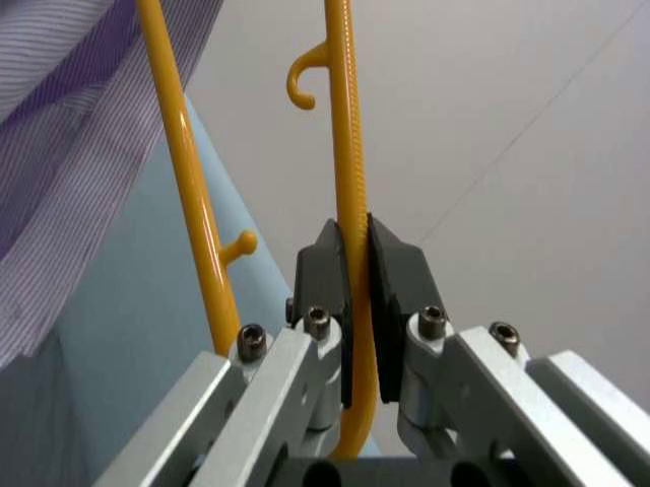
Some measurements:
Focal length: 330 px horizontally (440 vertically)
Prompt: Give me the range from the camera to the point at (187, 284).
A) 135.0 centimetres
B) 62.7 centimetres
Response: B

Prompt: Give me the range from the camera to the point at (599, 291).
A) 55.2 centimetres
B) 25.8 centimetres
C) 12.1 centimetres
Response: A

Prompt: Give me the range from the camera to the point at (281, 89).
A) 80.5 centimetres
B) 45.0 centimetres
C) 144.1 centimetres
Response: A

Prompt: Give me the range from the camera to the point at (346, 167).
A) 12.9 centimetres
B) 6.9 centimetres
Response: A

